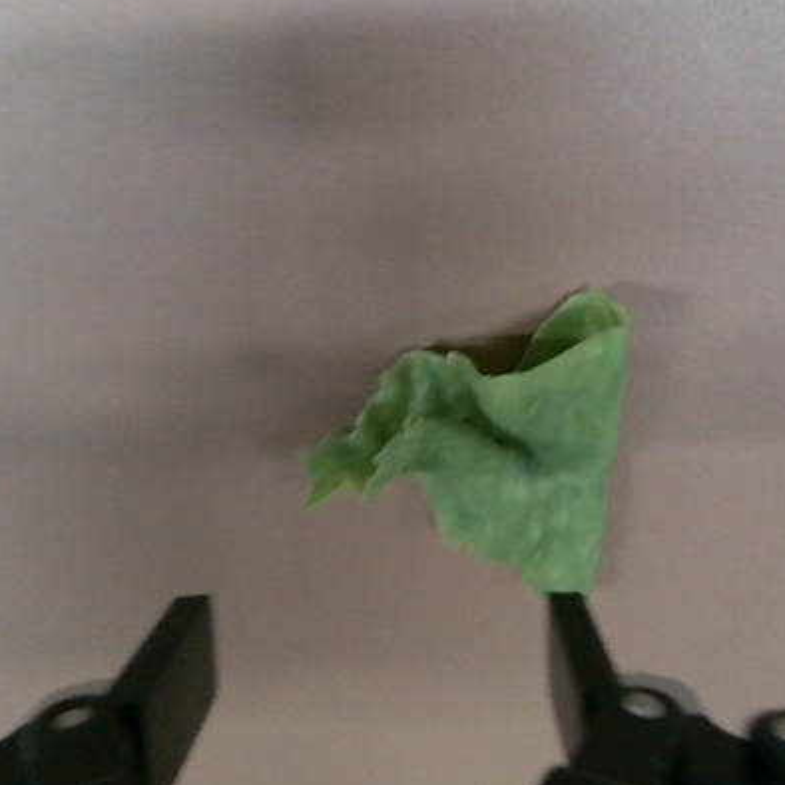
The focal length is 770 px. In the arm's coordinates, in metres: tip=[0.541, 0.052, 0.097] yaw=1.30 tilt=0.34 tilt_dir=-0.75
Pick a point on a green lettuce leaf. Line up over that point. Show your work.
Green lettuce leaf: pixel (509, 453)
Going straight down, the gripper lands at: (434, 433)
Offset right in the picture ≈ 0.022 m
Offset up in the picture ≈ -0.008 m
Picture right, in the arm's axes = (cos(yaw), sin(yaw)) = (cos(1.30), sin(1.30)) = (0.267, 0.964)
Picture up, in the arm's axes = (-sin(yaw), cos(yaw)) = (-0.964, 0.267)
Move = offset right * picture right + offset up * picture up = 0.022 * (0.267, 0.964) + (-0.008) * (-0.964, 0.267) = (0.014, 0.019) m
Target = tip + move = (0.541, 0.052) + (0.014, 0.019) = (0.555, 0.071) m
Length of the move = sqrt(0.014^2 + 0.019^2) = 0.024 m
Lined up already (within 0.02 m)? 0.024 >= 0.02, so no
